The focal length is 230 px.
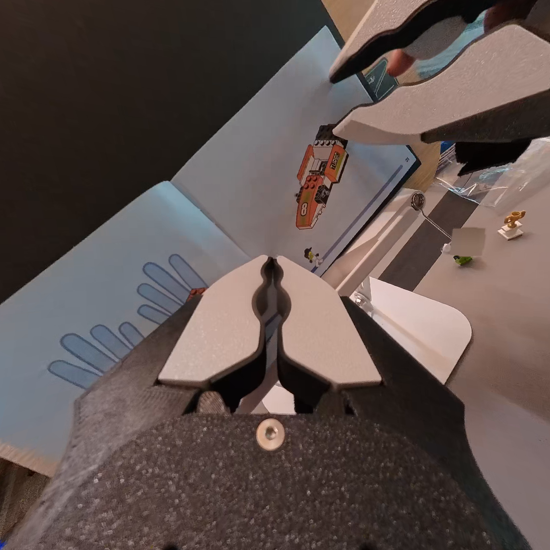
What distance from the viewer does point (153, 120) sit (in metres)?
0.113

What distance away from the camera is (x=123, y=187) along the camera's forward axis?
0.368ft

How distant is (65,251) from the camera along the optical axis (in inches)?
4.24

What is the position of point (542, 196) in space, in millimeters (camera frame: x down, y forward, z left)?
(-97, 286, -331)

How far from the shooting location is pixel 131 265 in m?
0.111

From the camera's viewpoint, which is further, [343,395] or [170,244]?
[170,244]

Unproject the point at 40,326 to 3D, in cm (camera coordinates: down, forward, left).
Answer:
(2.4, 10.7, 10.8)

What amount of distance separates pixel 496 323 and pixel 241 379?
291mm

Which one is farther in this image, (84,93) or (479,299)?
(479,299)

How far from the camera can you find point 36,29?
0.097 meters

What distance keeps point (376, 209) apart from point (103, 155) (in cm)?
15.9

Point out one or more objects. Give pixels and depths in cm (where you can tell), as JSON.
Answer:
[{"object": "crumpled clear plastic bag", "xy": [491, 178]}, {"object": "white card", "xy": [468, 241]}, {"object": "open instruction booklet", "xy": [207, 184], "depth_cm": 12.4}, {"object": "white stand", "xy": [416, 336], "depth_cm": 26.2}, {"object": "grey desk", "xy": [506, 312], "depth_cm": 23.8}]

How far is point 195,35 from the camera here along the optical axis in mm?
115

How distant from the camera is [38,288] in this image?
0.104m

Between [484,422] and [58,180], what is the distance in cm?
34.3

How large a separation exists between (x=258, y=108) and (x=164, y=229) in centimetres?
8.4

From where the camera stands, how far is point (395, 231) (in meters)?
0.152
